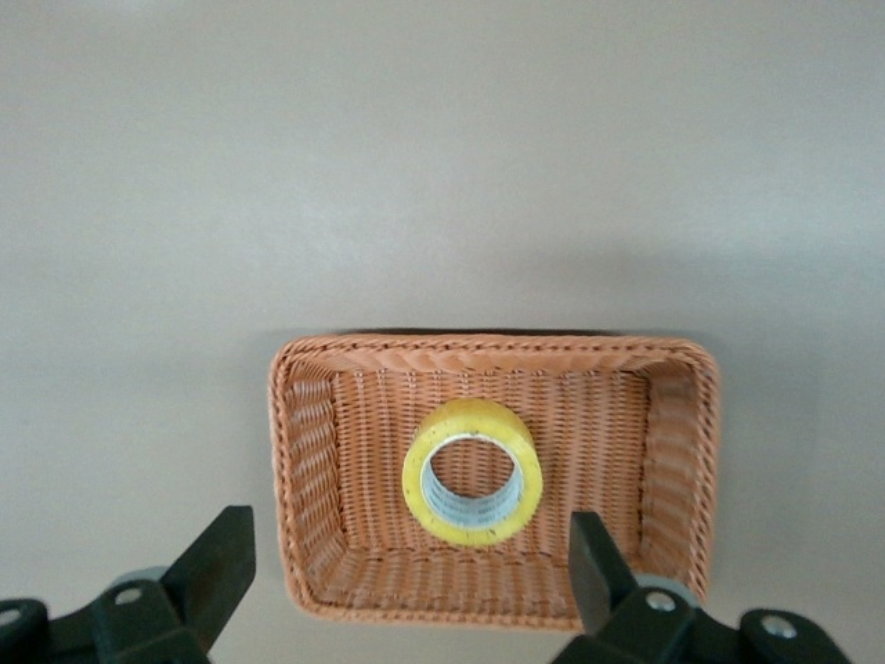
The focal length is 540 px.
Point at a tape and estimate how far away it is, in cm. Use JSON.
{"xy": [459, 519], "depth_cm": 45.0}
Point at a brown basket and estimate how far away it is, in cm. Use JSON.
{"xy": [618, 411], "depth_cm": 46.5}
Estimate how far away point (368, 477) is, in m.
0.49
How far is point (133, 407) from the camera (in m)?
0.50
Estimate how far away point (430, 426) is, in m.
0.43
